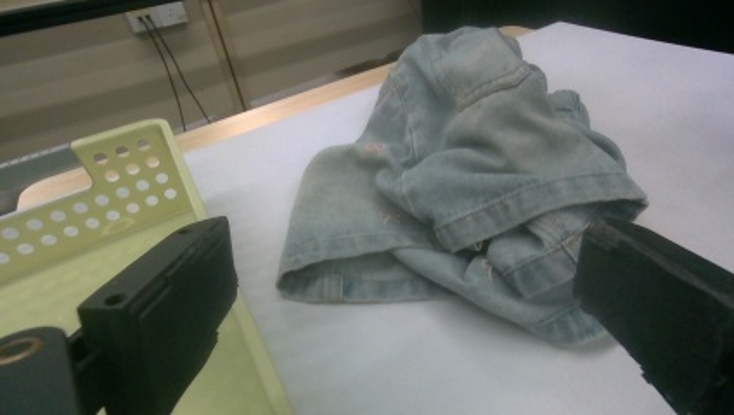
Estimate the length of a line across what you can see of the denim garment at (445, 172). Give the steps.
True size ≈ 22.6 cm
Edge pixels: (321, 152), (646, 206)
Size in pixels = √((646 - 321)² + (206 - 152)²) = 329 px
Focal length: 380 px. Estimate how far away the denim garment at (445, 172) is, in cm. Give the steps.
Distance = focal length × true size / size in pixels = 380 × 22.6 / 329 = 26.1 cm
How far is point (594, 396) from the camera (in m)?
0.184
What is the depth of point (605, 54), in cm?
51.1
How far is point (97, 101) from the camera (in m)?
1.202
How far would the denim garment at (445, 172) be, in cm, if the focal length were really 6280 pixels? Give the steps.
Distance = focal length × true size / size in pixels = 6280 × 22.6 / 329 = 431.4 cm
